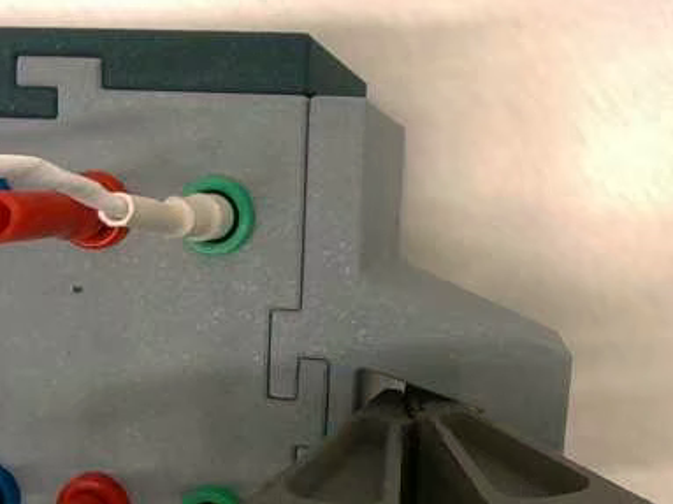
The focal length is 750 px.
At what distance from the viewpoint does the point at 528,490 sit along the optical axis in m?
0.091

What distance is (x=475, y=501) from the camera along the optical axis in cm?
8.8

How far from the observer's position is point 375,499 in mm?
88

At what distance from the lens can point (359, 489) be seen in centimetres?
9.1

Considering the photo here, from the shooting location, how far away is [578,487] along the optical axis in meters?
0.089
